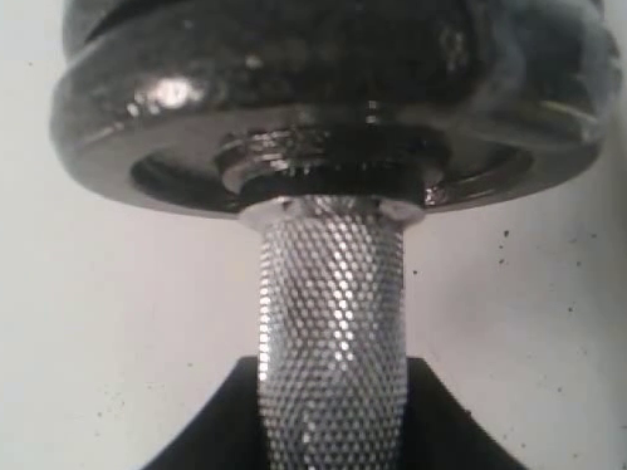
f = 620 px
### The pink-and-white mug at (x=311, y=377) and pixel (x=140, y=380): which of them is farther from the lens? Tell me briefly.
I can't see the pink-and-white mug here.

